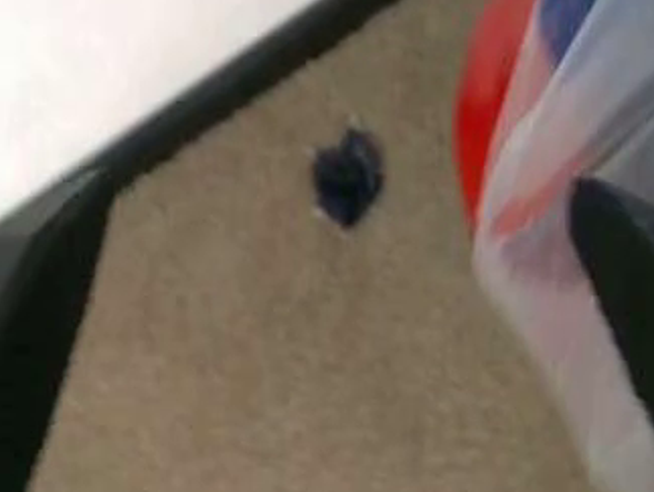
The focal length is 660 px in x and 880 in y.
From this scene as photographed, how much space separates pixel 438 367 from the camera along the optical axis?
491 mm

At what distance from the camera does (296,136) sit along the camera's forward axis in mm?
539

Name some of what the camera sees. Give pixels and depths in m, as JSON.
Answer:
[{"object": "small blue scrap", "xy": [347, 179], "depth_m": 0.524}]

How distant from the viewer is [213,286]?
520mm

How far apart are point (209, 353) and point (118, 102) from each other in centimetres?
15.9

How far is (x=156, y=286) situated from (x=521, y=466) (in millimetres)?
291

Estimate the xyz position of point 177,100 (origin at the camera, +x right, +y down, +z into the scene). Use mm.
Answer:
(-118, -85, 503)

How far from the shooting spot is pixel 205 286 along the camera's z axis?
52.0 centimetres

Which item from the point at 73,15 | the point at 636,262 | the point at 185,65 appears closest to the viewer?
the point at 636,262

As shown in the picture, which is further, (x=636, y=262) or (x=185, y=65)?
(x=185, y=65)

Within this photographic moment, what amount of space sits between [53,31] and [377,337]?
27.7cm

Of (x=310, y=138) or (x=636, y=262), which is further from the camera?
(x=310, y=138)

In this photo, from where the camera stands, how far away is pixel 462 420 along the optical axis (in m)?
0.48

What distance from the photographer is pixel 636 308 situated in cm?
11.5

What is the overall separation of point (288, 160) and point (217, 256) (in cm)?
8.2

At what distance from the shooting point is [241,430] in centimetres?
49.4

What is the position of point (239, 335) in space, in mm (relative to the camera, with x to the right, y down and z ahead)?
(-69, 51, 509)

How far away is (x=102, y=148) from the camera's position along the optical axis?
19.53 inches
